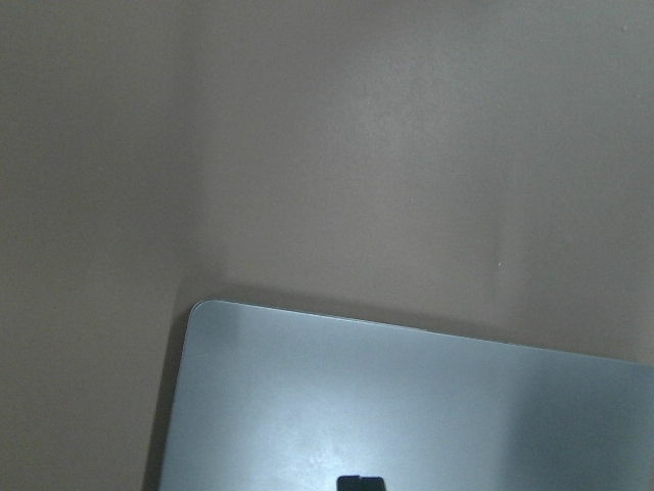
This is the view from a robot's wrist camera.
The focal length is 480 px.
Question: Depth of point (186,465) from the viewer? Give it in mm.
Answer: Roughly 221 mm.

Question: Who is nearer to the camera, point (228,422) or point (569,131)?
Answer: Point (228,422).

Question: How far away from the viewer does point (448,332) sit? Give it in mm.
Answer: Roughly 271 mm.

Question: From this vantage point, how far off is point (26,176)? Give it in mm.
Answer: Roughly 205 mm.

